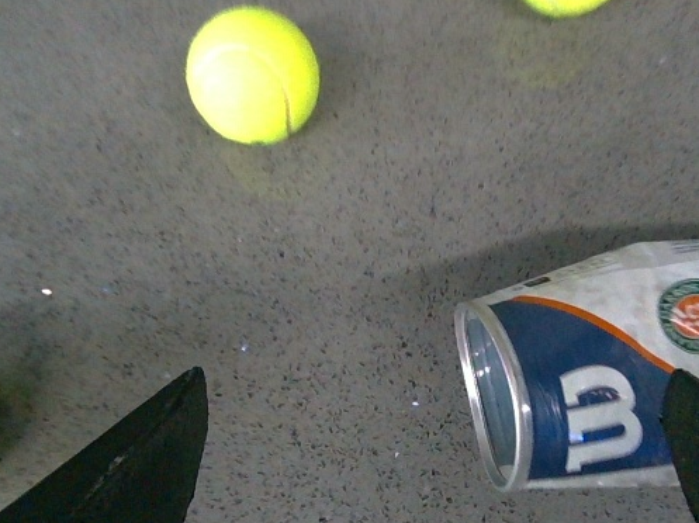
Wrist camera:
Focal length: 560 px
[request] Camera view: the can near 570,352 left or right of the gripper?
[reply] Right
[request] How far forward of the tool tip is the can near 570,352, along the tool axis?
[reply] 7.8 centimeters
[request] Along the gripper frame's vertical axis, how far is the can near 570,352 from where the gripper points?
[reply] Down: 5.1 centimeters
